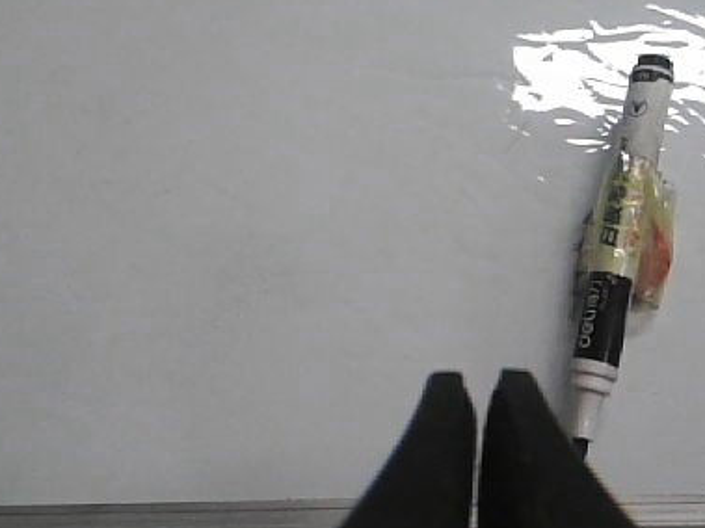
Operator: If the image were rotated a full 360 degrees, which side would the board @ (x=160, y=66) be on, right or left?
Robot: left
Operator: Which way, left or right, should the board @ (x=160, y=66) be pushed, as seen from the camera, to bring it to the middle of the picture?
Robot: right
